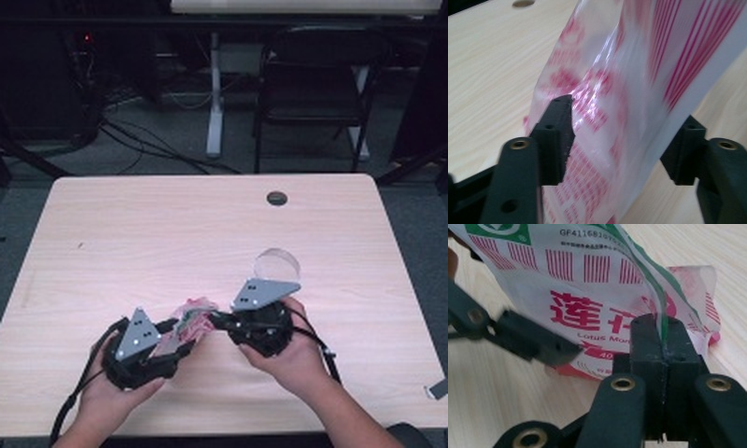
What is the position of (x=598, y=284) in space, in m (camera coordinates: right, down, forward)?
(0.000, -0.019, 0.110)

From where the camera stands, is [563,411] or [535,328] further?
[563,411]

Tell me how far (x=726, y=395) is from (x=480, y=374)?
232 millimetres

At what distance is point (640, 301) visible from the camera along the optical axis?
0.114 metres

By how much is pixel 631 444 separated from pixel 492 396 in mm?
212

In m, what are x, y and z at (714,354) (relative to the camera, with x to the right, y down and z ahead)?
(0.102, 0.016, 0.244)

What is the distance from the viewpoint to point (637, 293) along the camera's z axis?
110 mm

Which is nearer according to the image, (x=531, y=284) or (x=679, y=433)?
(x=679, y=433)

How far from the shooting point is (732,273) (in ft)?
0.977

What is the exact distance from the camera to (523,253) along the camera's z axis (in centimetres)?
12.5

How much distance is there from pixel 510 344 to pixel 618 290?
0.065 m

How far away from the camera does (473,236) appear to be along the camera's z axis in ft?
0.411

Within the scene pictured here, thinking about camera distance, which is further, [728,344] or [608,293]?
[728,344]

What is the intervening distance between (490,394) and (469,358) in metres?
0.044

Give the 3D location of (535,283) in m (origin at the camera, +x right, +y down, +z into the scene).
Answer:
(-0.028, -0.024, 0.135)

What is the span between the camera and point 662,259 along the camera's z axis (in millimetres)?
322

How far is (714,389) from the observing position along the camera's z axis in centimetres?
6.7

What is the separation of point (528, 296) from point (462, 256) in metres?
0.259

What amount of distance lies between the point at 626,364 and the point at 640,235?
30.0 centimetres

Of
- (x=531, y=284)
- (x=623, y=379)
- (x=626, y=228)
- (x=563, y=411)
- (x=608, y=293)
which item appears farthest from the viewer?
(x=626, y=228)

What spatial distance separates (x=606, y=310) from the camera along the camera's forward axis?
125mm

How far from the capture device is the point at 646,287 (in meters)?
0.105

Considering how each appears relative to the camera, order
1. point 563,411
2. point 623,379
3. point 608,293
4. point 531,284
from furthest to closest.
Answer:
point 563,411 → point 531,284 → point 608,293 → point 623,379
